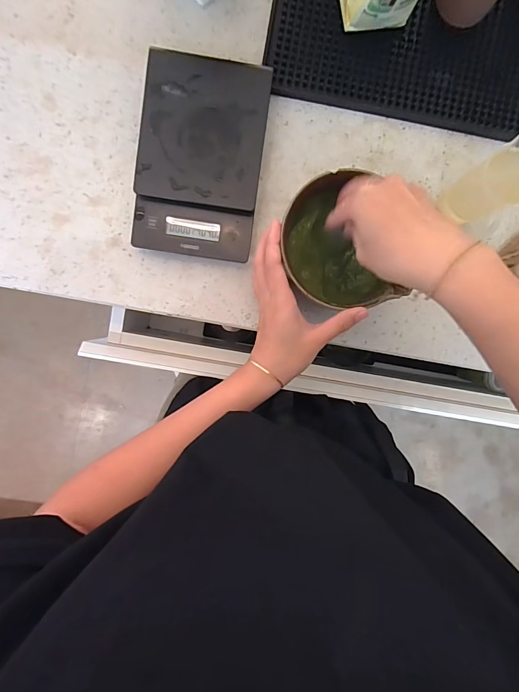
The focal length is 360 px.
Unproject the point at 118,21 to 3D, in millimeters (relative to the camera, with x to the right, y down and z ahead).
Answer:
(-142, -327, 366)

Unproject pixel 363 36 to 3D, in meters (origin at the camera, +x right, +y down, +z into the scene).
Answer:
(0.107, -0.317, 0.372)

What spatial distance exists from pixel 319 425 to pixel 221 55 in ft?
1.27

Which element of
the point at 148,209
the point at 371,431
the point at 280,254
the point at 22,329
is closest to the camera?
the point at 280,254

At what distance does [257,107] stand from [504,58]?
0.880 ft

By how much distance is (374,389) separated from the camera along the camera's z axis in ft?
1.63

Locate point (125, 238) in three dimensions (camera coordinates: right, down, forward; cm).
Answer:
(-14.3, -11.4, 38.7)

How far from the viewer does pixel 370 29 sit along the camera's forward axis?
0.36 metres

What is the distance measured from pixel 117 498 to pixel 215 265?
0.24 metres

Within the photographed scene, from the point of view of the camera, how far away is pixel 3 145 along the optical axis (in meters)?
0.37

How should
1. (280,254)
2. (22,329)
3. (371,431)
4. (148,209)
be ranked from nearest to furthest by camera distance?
(280,254)
(148,209)
(371,431)
(22,329)

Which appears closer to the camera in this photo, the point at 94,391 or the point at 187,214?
the point at 187,214

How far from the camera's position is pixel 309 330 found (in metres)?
0.33

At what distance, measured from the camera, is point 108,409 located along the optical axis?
1.18 metres

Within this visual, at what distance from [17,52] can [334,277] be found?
1.286 feet

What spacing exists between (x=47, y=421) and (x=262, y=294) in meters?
1.16

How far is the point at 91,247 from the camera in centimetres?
38.4

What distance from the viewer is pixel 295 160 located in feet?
1.27

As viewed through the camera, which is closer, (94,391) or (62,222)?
(62,222)

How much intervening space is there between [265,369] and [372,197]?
0.17 metres

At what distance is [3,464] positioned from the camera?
1210 mm

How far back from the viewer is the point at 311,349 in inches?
13.19

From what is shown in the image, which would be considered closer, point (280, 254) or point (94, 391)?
point (280, 254)
